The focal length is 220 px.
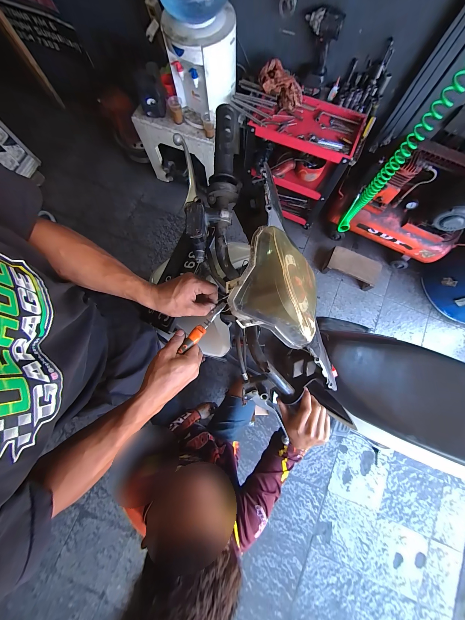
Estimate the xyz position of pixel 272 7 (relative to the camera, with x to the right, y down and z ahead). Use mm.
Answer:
(155, -1172, 844)

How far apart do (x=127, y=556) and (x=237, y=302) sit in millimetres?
1525

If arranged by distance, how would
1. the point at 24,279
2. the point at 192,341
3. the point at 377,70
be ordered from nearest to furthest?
the point at 24,279 → the point at 192,341 → the point at 377,70

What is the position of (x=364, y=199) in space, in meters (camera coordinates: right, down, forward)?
(0.672, -0.567, 1.111)

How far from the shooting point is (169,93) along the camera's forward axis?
1.08 metres

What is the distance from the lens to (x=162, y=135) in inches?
45.36

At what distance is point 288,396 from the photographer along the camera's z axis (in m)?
0.42

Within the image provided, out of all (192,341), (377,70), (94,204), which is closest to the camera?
(192,341)

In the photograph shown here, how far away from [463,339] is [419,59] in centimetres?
139.2

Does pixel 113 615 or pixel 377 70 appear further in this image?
pixel 113 615

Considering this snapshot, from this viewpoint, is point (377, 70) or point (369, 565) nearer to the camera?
point (377, 70)

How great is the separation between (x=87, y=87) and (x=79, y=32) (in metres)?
0.29

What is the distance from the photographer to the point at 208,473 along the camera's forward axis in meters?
0.50

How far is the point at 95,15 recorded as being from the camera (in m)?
1.11

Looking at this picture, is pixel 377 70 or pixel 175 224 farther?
pixel 175 224

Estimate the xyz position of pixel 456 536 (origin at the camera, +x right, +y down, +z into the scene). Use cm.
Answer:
(115.4, 116.8, 112.2)

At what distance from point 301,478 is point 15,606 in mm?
1526

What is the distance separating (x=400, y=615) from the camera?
3.439 feet

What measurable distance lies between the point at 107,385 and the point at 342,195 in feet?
4.49

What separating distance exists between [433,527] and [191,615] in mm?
1519

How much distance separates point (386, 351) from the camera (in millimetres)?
623

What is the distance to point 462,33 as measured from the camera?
2.087 ft

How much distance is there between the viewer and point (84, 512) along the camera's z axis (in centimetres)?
111.5
